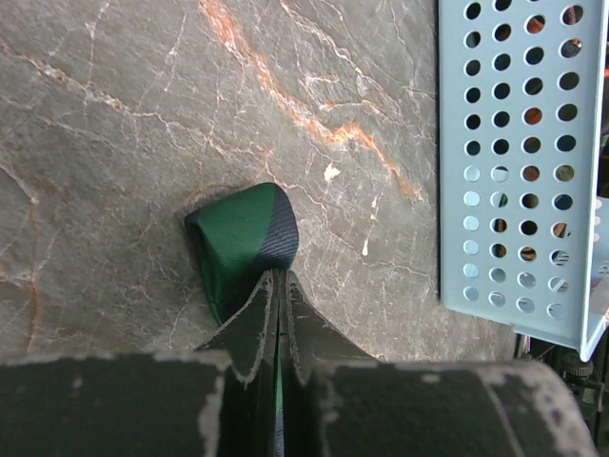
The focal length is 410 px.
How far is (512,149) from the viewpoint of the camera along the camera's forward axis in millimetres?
227

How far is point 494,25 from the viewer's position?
0.726 ft

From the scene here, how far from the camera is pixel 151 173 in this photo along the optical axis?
4.95 inches

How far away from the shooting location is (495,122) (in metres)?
0.23

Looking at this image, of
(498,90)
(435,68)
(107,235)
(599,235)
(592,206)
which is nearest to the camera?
(107,235)

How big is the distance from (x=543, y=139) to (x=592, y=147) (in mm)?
22

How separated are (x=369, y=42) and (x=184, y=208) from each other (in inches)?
5.10

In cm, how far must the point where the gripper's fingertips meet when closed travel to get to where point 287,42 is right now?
9.4

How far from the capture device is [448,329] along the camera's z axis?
29.8cm

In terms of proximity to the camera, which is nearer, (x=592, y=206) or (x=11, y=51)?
(x=11, y=51)

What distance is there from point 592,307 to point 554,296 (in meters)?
0.07

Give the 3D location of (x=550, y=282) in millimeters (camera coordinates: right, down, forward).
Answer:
(132, 29, 226)

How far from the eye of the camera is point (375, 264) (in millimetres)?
221

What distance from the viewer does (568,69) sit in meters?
0.20

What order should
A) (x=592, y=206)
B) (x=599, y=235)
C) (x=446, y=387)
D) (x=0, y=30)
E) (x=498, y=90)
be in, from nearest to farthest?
1. (x=446, y=387)
2. (x=0, y=30)
3. (x=592, y=206)
4. (x=498, y=90)
5. (x=599, y=235)

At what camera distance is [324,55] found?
17.9 cm

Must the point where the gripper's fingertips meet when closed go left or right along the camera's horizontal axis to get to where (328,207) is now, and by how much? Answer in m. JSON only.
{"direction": "right", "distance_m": 0.020}

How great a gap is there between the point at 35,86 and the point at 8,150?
0.059 ft

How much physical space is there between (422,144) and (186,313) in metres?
0.17

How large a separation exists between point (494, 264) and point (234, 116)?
0.18m

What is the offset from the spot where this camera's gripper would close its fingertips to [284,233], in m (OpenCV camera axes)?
(0.002, -0.017, -0.002)

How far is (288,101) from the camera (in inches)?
6.54

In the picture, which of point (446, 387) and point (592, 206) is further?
point (592, 206)

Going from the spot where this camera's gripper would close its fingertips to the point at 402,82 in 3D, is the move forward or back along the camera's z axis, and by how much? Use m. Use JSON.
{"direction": "forward", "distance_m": 0.078}

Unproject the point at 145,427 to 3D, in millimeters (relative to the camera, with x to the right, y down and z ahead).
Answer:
(-12, 15, 30)

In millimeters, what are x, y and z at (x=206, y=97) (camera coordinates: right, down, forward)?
(-33, -44, 138)
